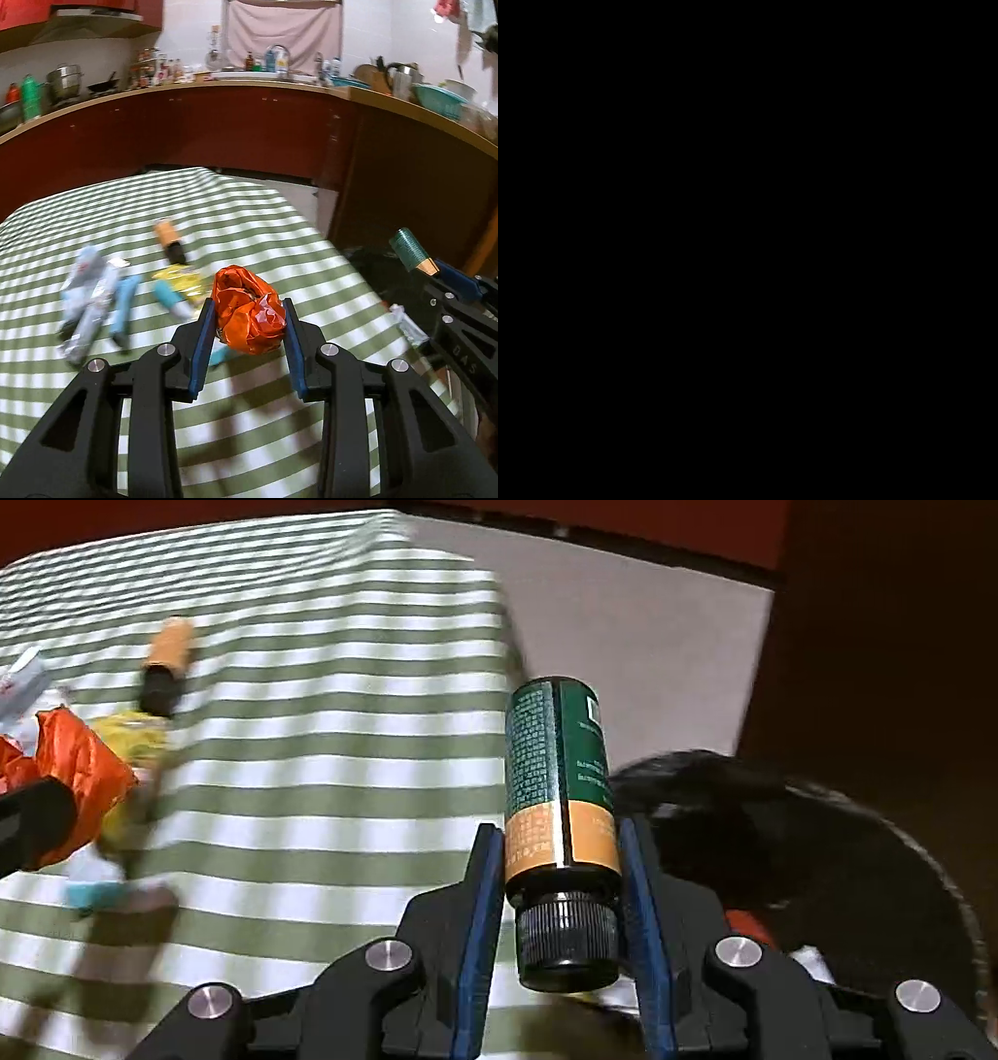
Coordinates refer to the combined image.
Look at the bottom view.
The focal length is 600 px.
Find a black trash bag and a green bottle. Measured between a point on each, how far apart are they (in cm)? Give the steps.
Black trash bag: at (794, 847), depth ≈ 31.3 cm
Green bottle: at (560, 791), depth ≈ 11.7 cm
Gap in the image plane ≈ 14.8 cm
Depth gap = 31.3 - 11.7 = 19.6 cm
Total distance = sqrt(gap in the image plane^2 + depth gap^2) = sqrt(14.8^2 + 19.6^2) = 24.6 cm
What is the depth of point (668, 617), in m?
1.530
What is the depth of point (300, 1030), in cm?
6.7
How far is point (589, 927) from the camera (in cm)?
10.0
